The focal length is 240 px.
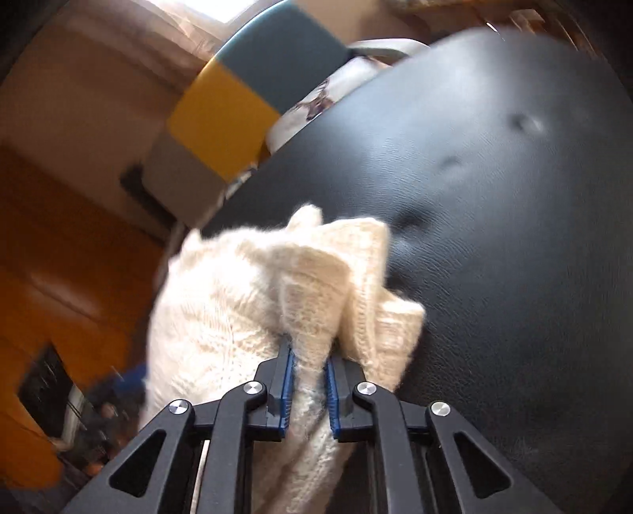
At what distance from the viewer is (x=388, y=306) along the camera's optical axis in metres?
0.110

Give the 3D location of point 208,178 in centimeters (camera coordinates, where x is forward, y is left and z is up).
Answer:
(100.3, 48.3, 45.2)

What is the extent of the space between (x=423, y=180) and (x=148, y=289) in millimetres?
1688

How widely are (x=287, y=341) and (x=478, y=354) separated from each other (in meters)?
0.090

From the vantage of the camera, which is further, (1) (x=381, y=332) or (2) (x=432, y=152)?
(2) (x=432, y=152)

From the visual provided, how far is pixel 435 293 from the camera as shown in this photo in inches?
4.66

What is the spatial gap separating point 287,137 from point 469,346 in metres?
0.746

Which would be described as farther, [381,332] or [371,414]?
[381,332]

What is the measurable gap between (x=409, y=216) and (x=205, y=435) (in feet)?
0.554

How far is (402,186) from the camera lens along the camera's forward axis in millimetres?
175

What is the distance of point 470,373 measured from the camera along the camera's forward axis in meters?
0.087

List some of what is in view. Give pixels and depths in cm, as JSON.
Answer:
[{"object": "sweater", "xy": [245, 308], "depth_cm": 12.8}, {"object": "table", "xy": [494, 197], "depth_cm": 11.4}]

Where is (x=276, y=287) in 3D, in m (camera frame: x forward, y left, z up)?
(0.118, 0.017, -0.006)

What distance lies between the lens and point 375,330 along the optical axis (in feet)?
0.347

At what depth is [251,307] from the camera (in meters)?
0.126

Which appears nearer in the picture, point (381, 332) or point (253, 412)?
point (253, 412)

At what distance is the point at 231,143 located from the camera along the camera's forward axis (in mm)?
895

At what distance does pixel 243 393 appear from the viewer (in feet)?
0.237
